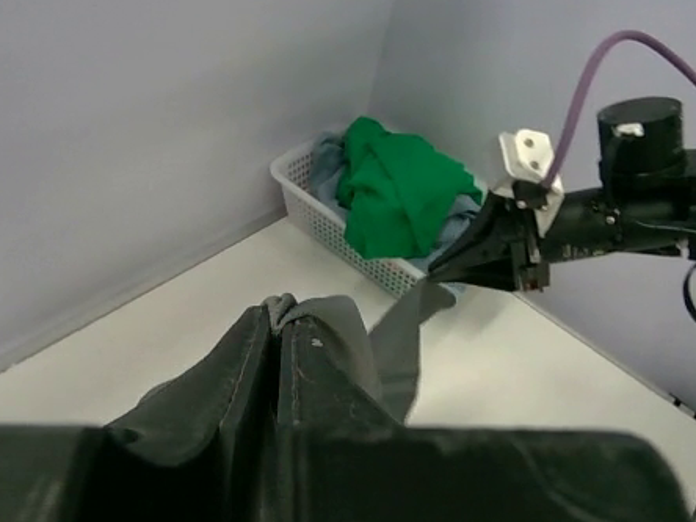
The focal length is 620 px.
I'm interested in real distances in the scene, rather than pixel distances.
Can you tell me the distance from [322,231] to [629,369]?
504 millimetres

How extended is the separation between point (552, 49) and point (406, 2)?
0.246 m

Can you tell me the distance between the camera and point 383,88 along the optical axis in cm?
106.4

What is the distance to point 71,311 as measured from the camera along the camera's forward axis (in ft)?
2.639

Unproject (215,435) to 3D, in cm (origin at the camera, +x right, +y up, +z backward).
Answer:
(-1.6, -2.1, -7.1)

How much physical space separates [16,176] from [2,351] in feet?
0.826

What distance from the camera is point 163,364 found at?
0.784 meters

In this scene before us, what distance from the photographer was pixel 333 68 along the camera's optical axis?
95.3 cm

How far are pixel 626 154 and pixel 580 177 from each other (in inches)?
18.14

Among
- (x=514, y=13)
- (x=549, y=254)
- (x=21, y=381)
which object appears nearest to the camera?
(x=549, y=254)

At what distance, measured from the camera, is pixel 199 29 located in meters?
0.705

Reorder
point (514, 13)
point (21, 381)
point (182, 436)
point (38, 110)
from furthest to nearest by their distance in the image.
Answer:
point (514, 13) > point (21, 381) > point (38, 110) > point (182, 436)

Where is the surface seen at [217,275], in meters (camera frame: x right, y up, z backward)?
(-0.198, -0.021, -0.911)

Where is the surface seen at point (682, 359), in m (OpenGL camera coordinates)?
(0.484, -0.143, -0.926)

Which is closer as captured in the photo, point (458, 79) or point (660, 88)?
point (660, 88)

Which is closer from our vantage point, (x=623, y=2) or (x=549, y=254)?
(x=549, y=254)

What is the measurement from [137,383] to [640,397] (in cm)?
69.6

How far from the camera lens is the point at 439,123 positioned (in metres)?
1.020

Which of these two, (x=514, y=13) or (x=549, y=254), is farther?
(x=514, y=13)

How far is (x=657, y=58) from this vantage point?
76.9 cm

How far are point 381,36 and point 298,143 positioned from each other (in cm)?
22.1

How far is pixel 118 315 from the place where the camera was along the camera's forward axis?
0.824 m

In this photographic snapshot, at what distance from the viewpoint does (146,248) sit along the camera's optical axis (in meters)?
0.856
